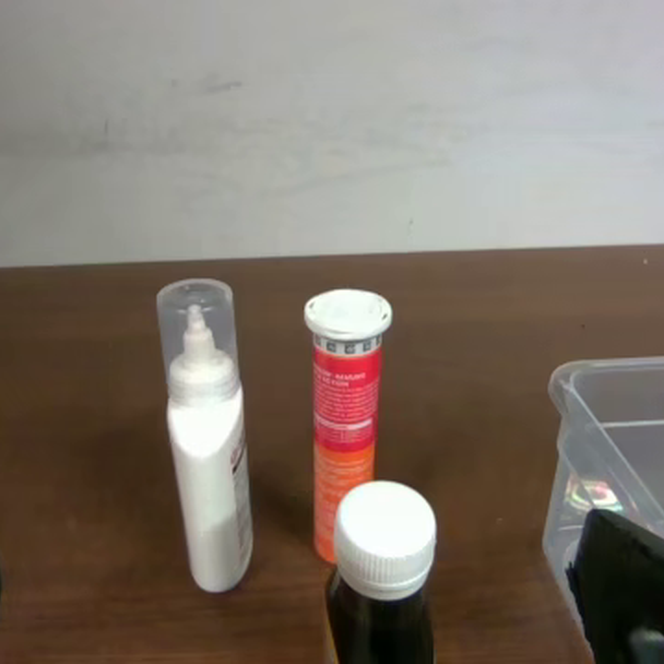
Which item is farther from the fingertips of the robot's gripper, the dark bottle at pixel (386, 524) or the orange Redoxon tube?
the orange Redoxon tube
Direction check: does moving the white bottle at pixel (205, 406) to the orange Redoxon tube mean going left or right in the image?
right
Compared to the dark bottle at pixel (386, 524), is the white bottle at pixel (205, 406) down or up on screen?
up
